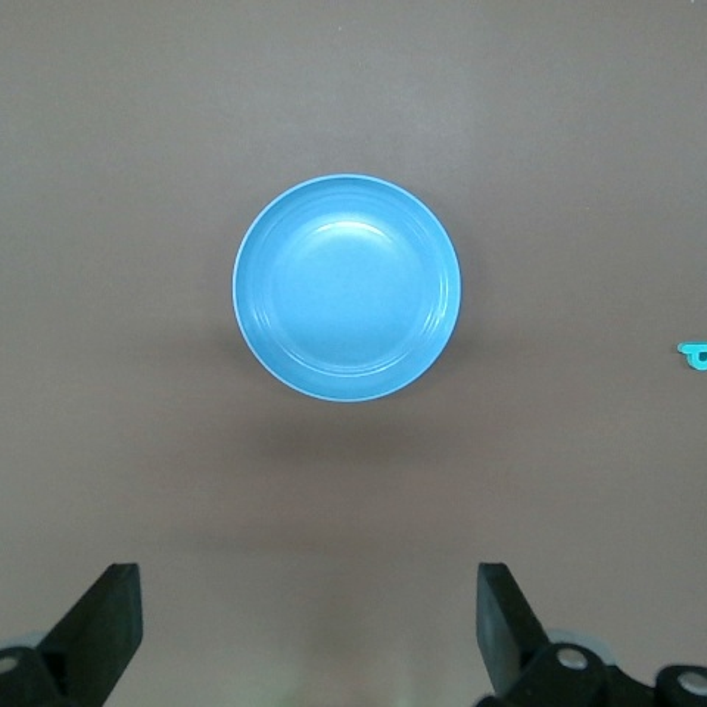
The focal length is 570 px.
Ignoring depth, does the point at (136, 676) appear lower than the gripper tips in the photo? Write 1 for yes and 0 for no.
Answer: 1
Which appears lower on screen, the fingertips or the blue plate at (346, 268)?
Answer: the fingertips
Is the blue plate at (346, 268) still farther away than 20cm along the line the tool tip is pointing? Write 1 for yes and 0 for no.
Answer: 1
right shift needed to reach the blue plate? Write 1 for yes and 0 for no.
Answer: 1
